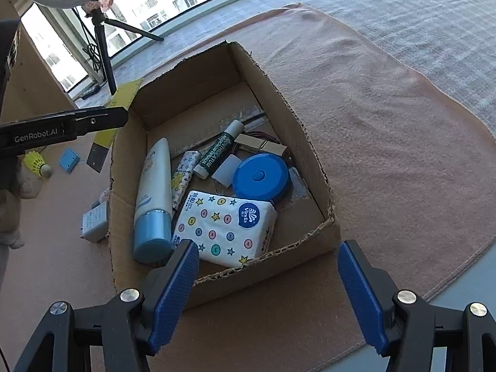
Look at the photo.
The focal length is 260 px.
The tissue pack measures 5.2 cm across.
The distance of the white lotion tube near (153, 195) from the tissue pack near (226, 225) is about 7.2 cm.
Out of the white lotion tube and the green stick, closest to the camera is the white lotion tube.
